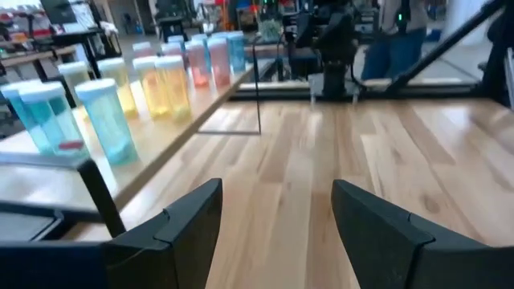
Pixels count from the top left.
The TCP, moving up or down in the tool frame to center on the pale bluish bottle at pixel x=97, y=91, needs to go 30 mm up.
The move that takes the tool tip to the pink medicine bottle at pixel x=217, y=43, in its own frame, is 69 mm left, 67 mm up and 292 mm forward.
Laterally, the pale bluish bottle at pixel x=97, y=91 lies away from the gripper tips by 123 mm left.
